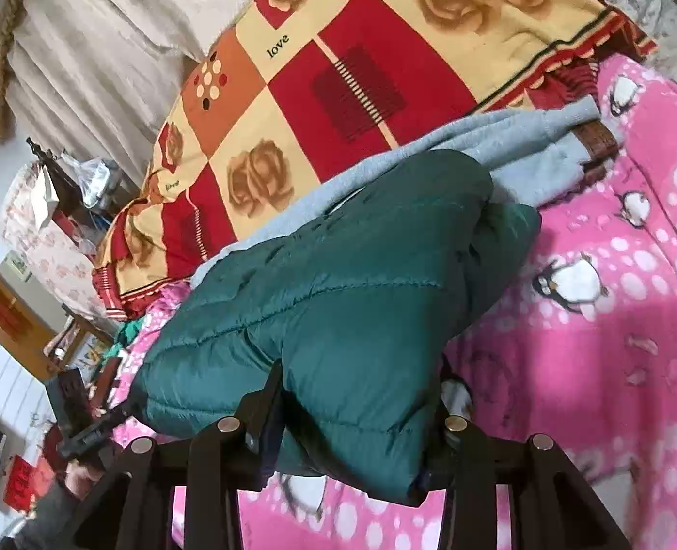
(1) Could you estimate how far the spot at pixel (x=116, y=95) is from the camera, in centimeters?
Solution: approximately 84.7 cm
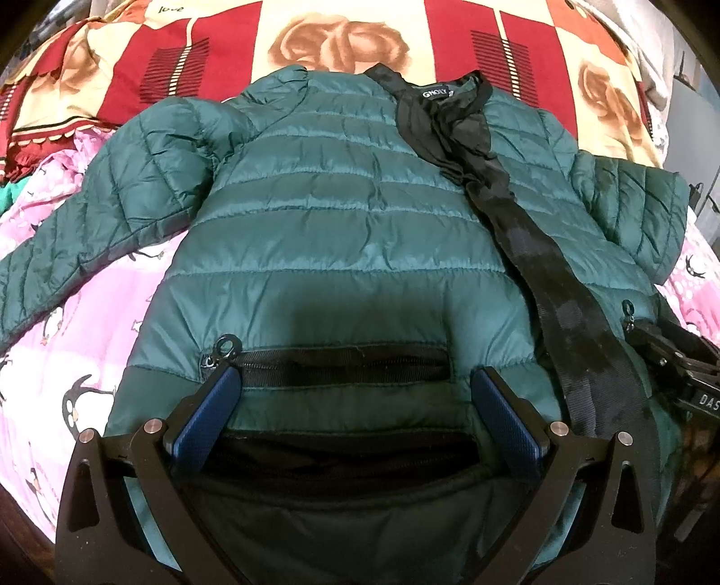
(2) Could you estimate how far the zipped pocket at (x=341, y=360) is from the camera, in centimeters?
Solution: approximately 10.3 cm
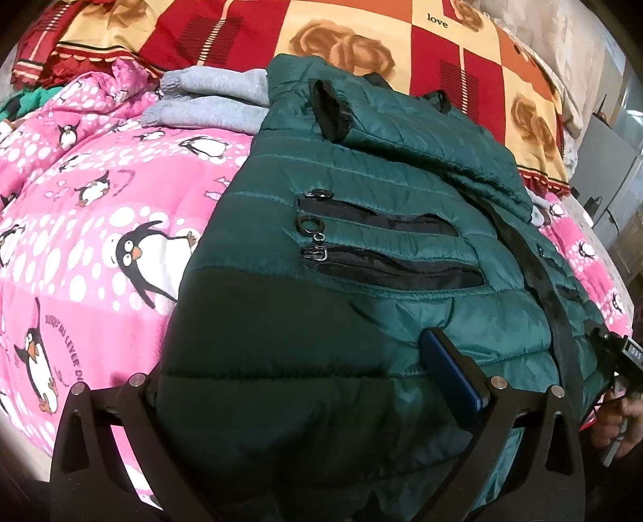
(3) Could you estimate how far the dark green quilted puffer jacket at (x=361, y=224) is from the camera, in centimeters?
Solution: approximately 13.5 cm
